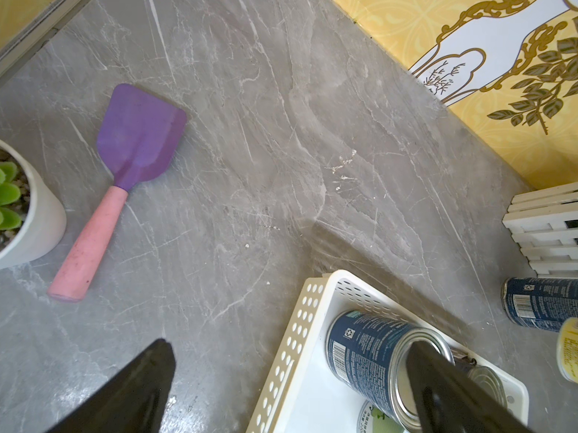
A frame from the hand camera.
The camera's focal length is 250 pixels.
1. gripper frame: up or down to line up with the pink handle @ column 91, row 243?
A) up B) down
B
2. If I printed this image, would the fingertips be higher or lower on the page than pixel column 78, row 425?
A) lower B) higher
B
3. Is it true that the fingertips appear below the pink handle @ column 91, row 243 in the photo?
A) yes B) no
A
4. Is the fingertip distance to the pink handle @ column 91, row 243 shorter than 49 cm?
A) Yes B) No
A
